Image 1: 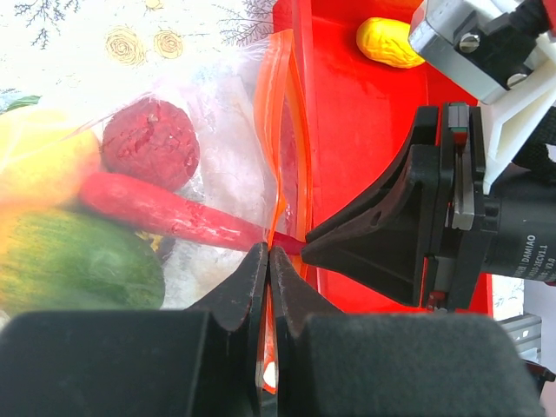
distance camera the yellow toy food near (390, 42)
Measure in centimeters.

39.7

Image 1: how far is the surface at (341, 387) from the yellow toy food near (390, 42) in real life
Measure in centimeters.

44.7

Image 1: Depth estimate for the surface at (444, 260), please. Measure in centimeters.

16.2

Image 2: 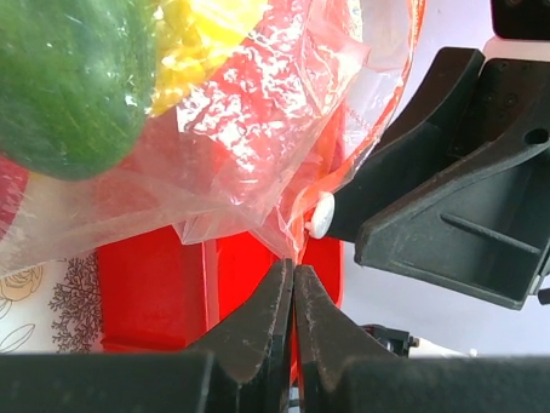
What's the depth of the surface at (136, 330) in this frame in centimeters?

25.0

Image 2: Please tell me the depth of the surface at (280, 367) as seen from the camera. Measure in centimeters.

7.9

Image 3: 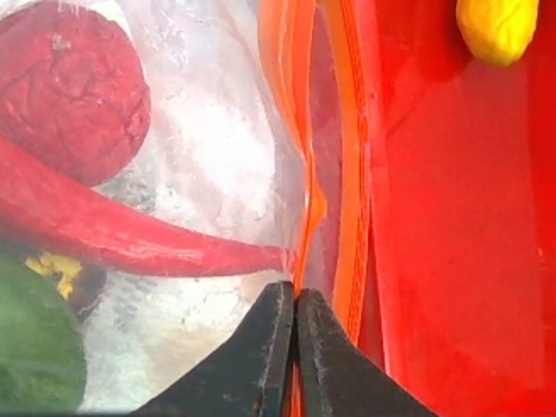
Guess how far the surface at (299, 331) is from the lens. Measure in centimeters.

11.5

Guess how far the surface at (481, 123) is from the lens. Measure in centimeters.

43.5

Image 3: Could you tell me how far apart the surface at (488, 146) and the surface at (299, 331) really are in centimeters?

35.6

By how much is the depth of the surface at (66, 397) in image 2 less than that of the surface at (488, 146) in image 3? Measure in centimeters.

40.8

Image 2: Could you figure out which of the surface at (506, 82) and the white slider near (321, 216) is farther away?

surface at (506, 82)

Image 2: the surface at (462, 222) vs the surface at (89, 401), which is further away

surface at (462, 222)

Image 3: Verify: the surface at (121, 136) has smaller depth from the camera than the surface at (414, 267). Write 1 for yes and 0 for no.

1

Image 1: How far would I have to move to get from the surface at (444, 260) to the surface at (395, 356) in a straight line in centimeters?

15.0

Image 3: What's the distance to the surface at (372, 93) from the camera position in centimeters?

30.3

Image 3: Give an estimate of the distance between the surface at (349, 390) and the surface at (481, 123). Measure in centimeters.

38.0

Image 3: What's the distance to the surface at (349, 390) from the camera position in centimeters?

8.5

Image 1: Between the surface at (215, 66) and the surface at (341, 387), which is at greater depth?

surface at (215, 66)

